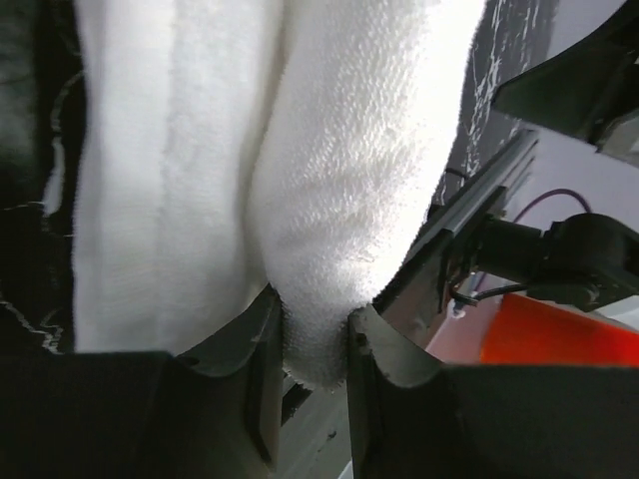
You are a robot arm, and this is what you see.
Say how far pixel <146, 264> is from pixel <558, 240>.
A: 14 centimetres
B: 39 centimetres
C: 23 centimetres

B

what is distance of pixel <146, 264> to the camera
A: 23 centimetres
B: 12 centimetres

B

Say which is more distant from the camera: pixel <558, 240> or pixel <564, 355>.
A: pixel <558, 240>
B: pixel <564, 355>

B

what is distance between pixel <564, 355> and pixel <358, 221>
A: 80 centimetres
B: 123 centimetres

A

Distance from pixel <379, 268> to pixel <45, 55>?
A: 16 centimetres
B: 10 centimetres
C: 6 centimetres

B

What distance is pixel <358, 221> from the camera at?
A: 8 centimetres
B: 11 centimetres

B

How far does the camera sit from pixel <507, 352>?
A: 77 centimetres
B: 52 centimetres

A

